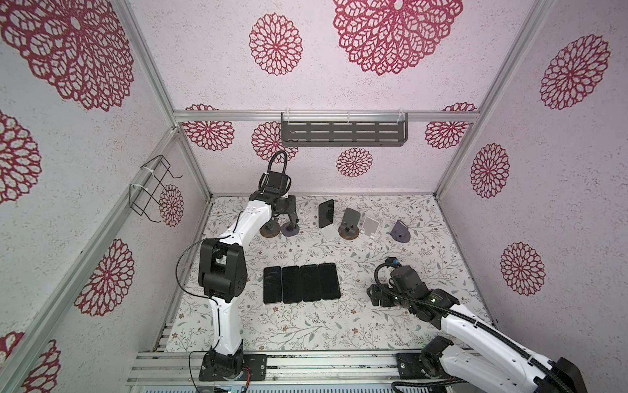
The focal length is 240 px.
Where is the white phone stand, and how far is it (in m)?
(331, 233), 1.085 m
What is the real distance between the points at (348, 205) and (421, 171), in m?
0.386
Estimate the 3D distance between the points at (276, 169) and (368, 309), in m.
0.736
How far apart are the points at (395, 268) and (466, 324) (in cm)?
20.7
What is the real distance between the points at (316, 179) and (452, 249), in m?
0.689
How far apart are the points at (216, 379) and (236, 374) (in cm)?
11.4
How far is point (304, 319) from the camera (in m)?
0.850
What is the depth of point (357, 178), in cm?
122.6
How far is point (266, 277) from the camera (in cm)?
93.9
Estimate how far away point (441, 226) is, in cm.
111.8
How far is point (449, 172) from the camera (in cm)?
115.7
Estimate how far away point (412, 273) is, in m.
0.632
